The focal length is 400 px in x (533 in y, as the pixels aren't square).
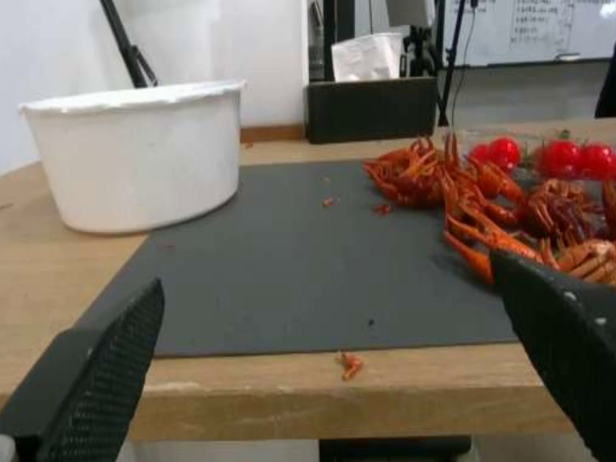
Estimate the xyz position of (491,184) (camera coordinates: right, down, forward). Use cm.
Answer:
(15.9, -3.0, 34.8)

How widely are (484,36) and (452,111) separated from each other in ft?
1.302

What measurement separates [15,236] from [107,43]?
49.6 cm

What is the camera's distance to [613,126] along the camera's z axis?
710mm

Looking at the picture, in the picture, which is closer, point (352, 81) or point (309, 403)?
point (309, 403)

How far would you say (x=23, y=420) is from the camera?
0.221 ft

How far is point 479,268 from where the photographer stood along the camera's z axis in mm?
250

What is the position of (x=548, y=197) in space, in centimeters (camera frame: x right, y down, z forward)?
(18.0, -1.9, 30.2)

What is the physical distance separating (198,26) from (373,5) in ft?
6.687

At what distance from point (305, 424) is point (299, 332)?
0.042 meters

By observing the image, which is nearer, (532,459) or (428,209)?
(428,209)

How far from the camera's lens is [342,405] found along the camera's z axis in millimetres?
179

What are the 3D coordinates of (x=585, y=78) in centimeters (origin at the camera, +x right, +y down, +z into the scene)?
(190.3, -78.2, 277.9)

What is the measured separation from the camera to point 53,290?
278mm

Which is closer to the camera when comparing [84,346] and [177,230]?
[84,346]

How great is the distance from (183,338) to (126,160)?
0.568ft

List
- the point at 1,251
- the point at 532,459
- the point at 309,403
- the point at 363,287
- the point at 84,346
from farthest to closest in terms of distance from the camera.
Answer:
1. the point at 532,459
2. the point at 1,251
3. the point at 363,287
4. the point at 309,403
5. the point at 84,346

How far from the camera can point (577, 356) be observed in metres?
0.085

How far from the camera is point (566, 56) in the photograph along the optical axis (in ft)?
8.554

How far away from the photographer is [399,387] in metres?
0.177

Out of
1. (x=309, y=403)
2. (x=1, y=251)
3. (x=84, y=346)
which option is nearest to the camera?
(x=84, y=346)

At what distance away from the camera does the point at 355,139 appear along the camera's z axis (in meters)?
0.714

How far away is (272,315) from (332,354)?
47 mm
